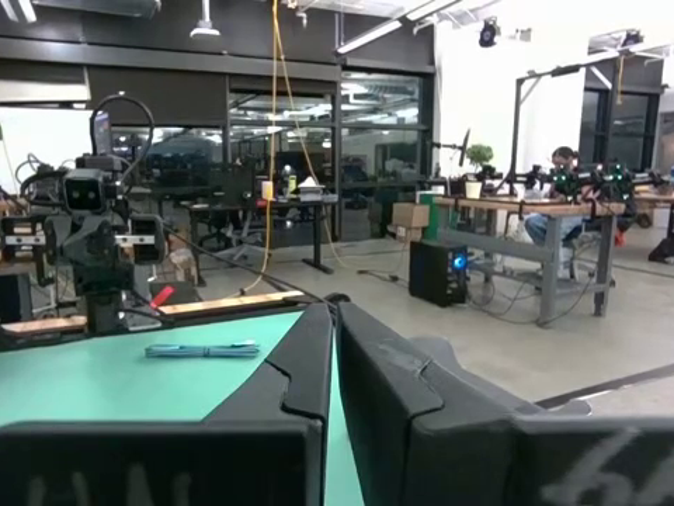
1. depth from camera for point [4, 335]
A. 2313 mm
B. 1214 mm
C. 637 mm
C. 637 mm
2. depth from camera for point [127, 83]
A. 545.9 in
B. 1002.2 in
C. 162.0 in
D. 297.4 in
C. 162.0 in
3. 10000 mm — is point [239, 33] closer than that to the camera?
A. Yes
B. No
A. Yes
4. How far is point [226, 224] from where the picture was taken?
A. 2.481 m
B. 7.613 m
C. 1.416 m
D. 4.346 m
D. 4.346 m
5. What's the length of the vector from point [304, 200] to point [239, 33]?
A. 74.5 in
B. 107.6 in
A. 74.5 in
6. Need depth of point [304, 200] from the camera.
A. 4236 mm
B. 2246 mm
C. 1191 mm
A. 4236 mm
